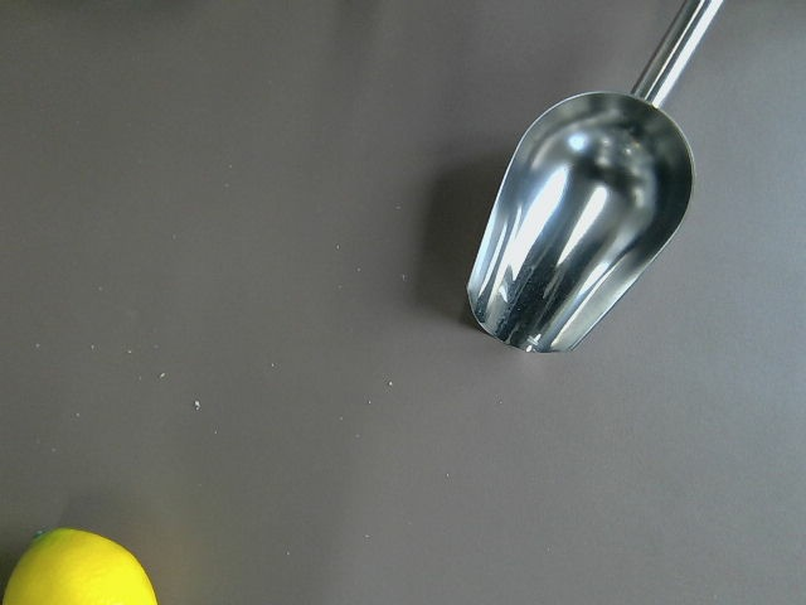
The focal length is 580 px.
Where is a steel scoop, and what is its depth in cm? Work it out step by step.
Pixel: (595, 192)
Edge pixels: (522, 138), (687, 199)
Apparent size = √((687 − 522)² + (199 − 138)²) = 176 px
True size ≈ 9.5 cm
Distance = focal length × true size ÷ apparent size = 580 × 9.5 ÷ 176 = 31.3 cm
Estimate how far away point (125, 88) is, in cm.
36.4
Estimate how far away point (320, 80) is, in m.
0.36
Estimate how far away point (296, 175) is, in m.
0.36
